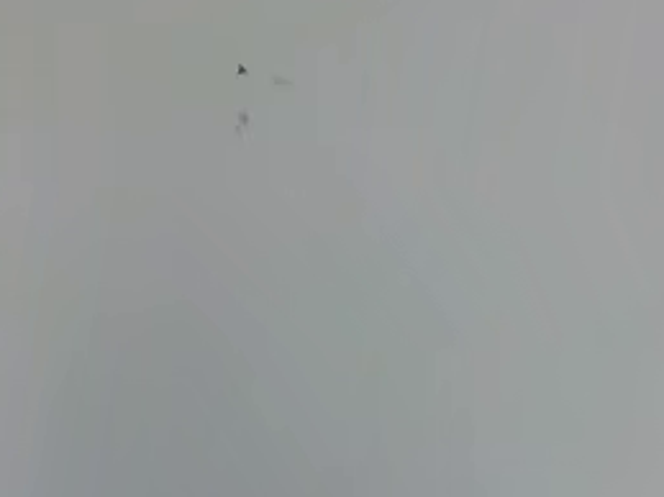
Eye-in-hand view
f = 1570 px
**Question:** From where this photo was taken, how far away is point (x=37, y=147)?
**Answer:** Roughly 56.6 cm from the viewpoint.

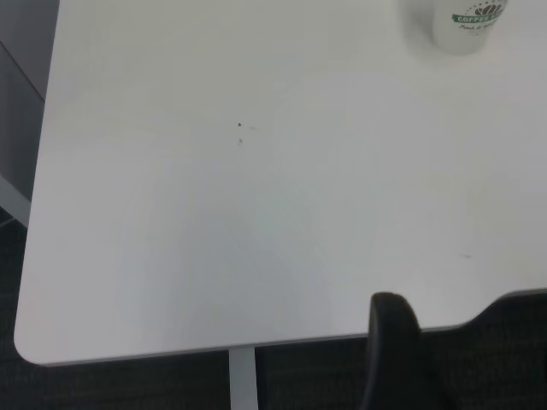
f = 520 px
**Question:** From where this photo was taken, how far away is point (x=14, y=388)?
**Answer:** Roughly 132.1 cm from the viewpoint.

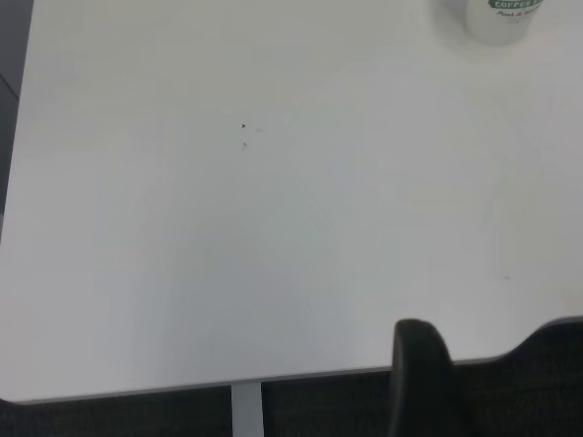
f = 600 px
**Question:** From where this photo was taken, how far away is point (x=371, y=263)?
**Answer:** Roughly 50.6 cm from the viewpoint.

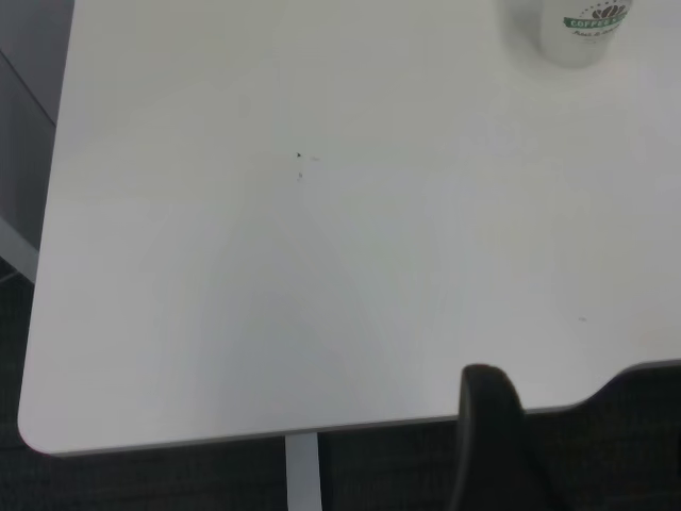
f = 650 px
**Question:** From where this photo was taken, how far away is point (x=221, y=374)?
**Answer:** Roughly 49.2 cm from the viewpoint.

